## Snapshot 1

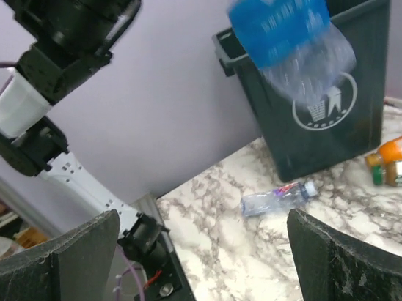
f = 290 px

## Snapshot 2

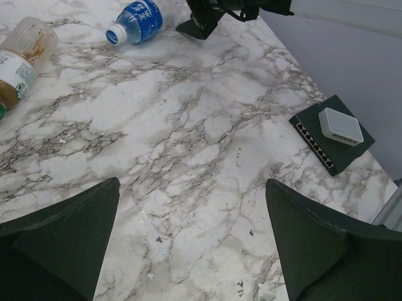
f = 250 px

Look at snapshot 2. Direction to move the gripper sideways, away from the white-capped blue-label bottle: right.
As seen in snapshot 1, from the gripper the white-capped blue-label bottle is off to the right.
